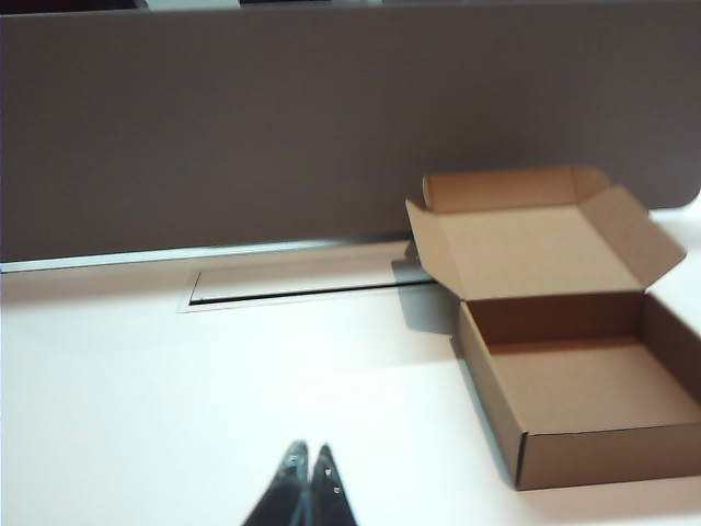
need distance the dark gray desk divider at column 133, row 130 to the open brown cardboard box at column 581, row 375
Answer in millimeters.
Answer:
624
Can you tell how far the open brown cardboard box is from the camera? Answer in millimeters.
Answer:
506
